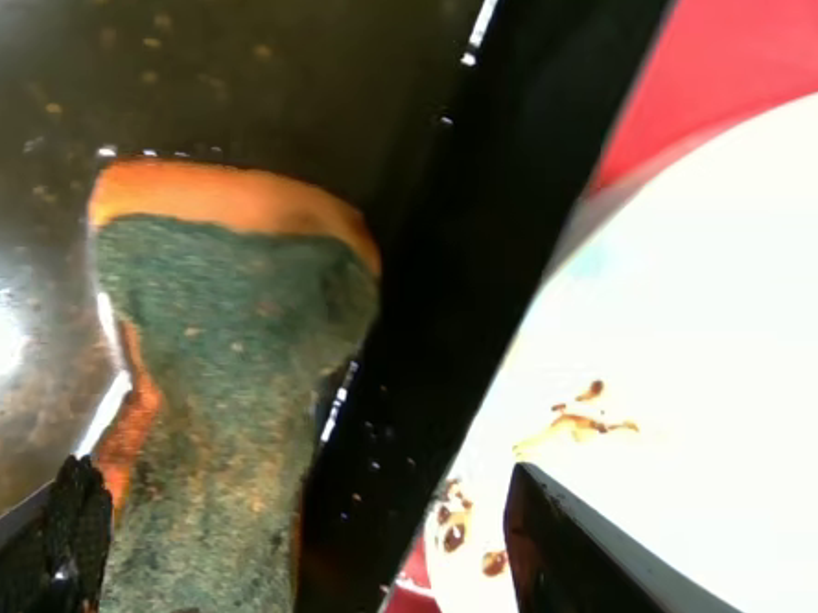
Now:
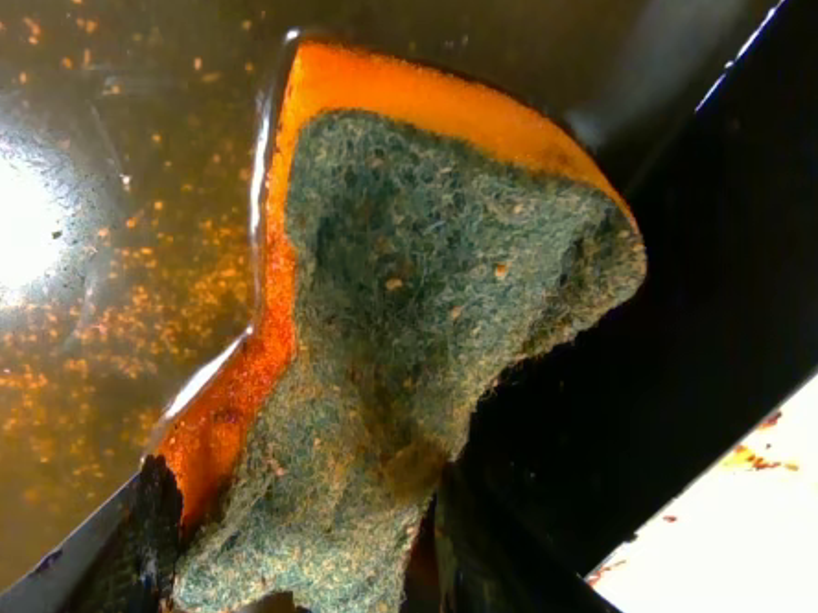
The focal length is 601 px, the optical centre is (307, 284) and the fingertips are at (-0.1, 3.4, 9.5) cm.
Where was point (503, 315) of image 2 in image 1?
[282, 342]
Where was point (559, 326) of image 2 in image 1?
[341, 344]
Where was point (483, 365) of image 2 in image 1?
[281, 382]
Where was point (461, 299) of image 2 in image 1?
[238, 335]
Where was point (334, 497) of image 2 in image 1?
[198, 509]
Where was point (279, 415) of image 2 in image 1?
[154, 450]
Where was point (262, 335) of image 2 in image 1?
[139, 389]
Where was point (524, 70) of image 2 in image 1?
[293, 150]
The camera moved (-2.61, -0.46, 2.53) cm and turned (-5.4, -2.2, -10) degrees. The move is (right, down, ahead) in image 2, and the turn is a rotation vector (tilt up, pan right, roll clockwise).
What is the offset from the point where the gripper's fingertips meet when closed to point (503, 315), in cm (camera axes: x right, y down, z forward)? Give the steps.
In image 1: (282, 342)
Lens distortion: small
With the camera's turn undone = (282, 342) rotated by (5.4, 2.2, 10) degrees = (300, 282)
Shift in x = 300 - 503 = -203 px
Pixels from centre = 300 - 307 = -7 px
Depth = (focal length * move right - pixels from centre * move ahead) / shift = (601 * (-2.61) - (-7) * 2.53) / (-203) = (-1568.61 - (-17.71)) / (-203) = -1550.9 / (-203) = 7.6 cm
Right of the camera = (x - centre x) * depth / focal length = (503 - 307) * 7.6 / 601 = 2.5 cm
Down from the camera = (y - centre y) * depth / focal length = (315 - 284) * 7.6 / 601 = 0.4 cm
Offset = (right, down, depth) - fingertips = (2.5, 0.4, 7.6) - (-0.1, 3.4, 9.5) = (2.6, -3.0, -1.9) cm
Between the fingers? no
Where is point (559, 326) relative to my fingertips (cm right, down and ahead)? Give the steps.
In image 1: (341, 344)
Lens distortion: small
With the camera's turn undone = (341, 344) rotated by (5.4, 2.2, 10) degrees = (358, 294)
Shift in x = 358 - 559 = -201 px
Pixels from centre = 358 - 307 = 51 px
Depth = (focal length * move right - pixels from centre * move ahead) / shift = (601 * (-2.61) - 51 * 2.53) / (-201) = (-1568.61 - 129.03) / (-201) = -1697.64 / (-201) = 8.4 cm
Right of the camera = (x - centre x) * depth / focal length = (559 - 307) * 8.4 / 601 = 3.5 cm
Down from the camera = (y - centre y) * depth / focal length = (326 - 284) * 8.4 / 601 = 0.6 cm
Offset = (right, down, depth) - fingertips = (3.5, 0.6, 8.4) - (-0.1, 3.4, 9.5) = (3.6, -2.8, -1.1) cm
Between the fingers? no
